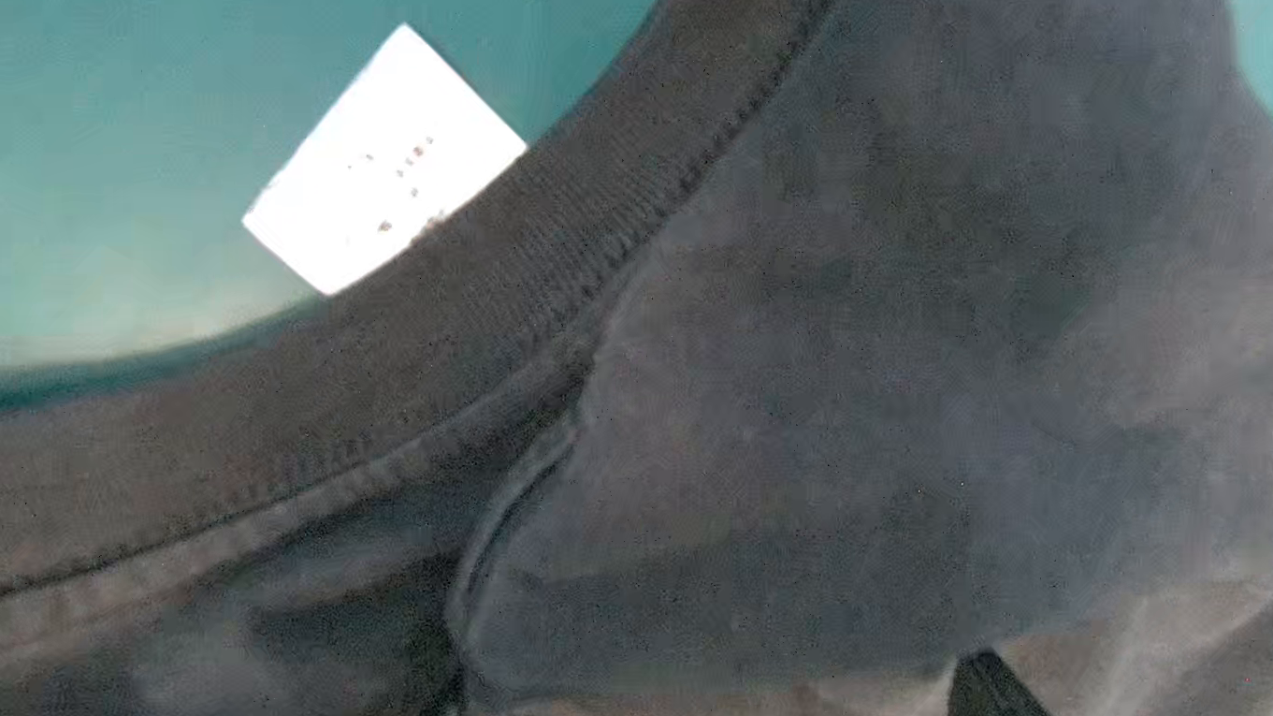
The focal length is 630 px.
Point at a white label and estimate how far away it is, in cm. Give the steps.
Location: (410, 143)
Opposite edges: (286, 264), (465, 84)
Size in pixels = √((465 - 286)² + (264 - 84)²) = 254 px
True size ≈ 3.1 cm
Depth = focal length × true size / size in pixels = 630 × 3.1 / 254 = 7.7 cm
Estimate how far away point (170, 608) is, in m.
0.08
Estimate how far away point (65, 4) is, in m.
0.07
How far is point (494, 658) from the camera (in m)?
0.09
